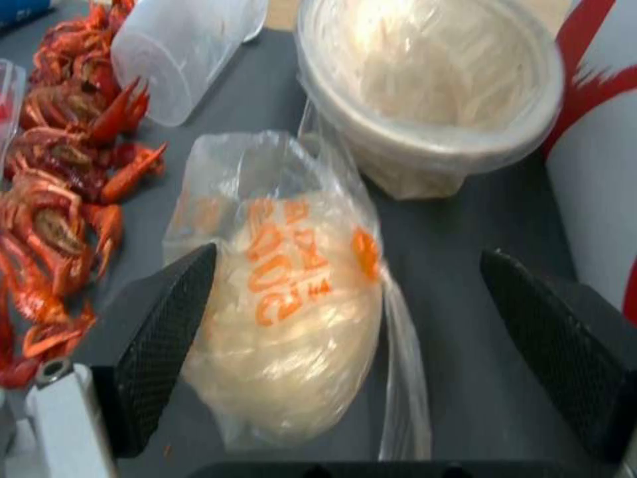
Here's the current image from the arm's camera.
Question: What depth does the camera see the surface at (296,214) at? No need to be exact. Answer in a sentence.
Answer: In this image, the depth of the surface at (296,214) is roughly 119 mm.

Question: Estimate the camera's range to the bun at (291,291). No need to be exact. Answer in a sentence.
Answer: The distance between the lens and the bun at (291,291) is 110 mm.

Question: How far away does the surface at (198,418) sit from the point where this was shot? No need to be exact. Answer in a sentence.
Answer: The camera is separated from the surface at (198,418) by 136 mm.

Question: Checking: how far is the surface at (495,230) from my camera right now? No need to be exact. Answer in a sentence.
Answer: The surface at (495,230) lies at roughly 198 mm from the camera.

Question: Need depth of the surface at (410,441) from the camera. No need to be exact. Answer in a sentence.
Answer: The distance from the camera to the surface at (410,441) comes out to 133 mm.

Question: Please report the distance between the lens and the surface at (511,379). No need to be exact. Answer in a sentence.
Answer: The surface at (511,379) lies at roughly 148 mm from the camera.

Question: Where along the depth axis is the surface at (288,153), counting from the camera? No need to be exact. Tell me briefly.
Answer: The surface at (288,153) sits 132 mm from the camera.

